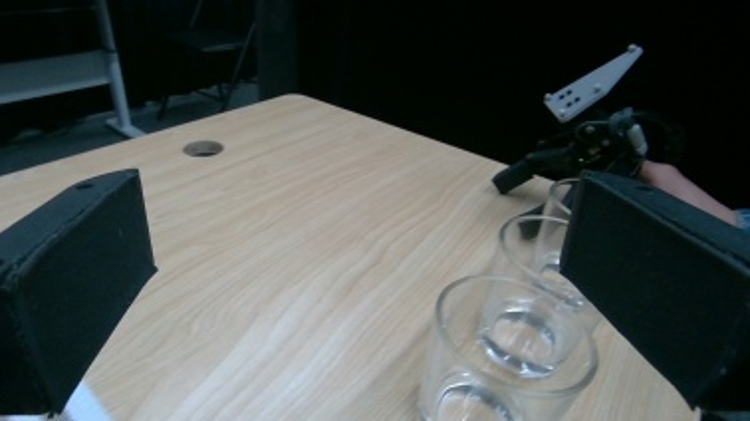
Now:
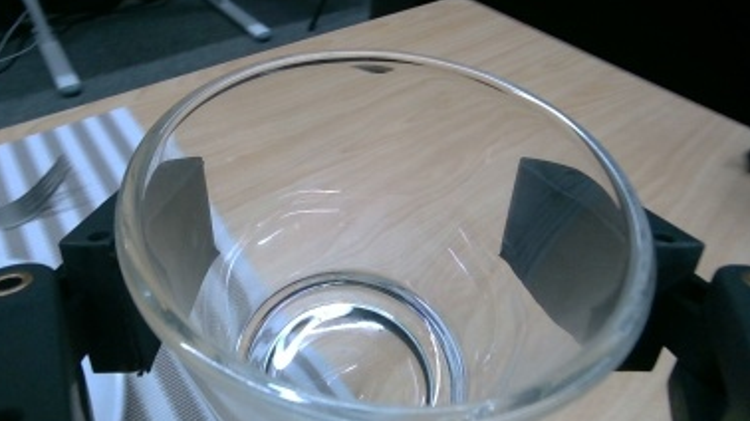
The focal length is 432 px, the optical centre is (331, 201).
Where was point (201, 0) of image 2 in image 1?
[103, 127]
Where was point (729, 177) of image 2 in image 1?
[486, 199]
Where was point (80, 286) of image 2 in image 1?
on the gripper
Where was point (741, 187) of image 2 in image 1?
[494, 205]
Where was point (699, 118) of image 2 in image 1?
[471, 161]
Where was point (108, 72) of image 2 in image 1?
out of view
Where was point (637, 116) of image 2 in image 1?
[423, 164]
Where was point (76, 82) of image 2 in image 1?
out of view
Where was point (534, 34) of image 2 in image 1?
[351, 115]
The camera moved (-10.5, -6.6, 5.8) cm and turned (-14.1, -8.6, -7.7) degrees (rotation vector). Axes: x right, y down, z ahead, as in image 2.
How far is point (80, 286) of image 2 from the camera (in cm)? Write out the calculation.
Match in image 1: it moves with the camera, so can't triangulate
Depth ≈ 7.6 cm
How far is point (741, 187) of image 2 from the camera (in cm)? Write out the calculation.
Match in image 1: (494, 205)
Lens distortion: small
Corrected for the turn = (494, 205) rotated by (14.1, 8.6, 7.7) degrees = (583, 122)
Parallax in x = 583 - 741 = -158 px
Pixels from centre = 583 - 331 = 252 px
Depth = (focal length × move right - pixels from centre × move ahead) / parallax = (432 × (-10.5) - 252 × 5.8) / (-158) = (-4536 - 1461.6) / (-158) = -5997.6 / (-158) = 38.0 cm
